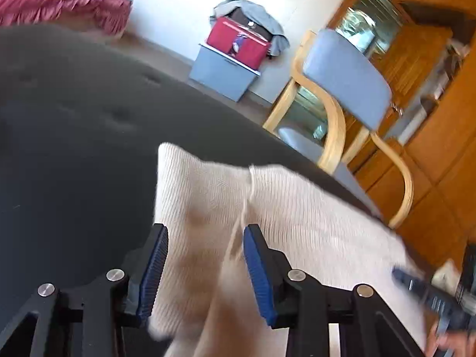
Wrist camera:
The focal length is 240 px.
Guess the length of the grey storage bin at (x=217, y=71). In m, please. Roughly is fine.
My estimate is 0.5 m.
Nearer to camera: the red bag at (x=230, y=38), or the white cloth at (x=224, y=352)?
The white cloth, I think.
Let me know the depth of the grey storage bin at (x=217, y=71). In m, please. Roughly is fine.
Around 1.9 m.
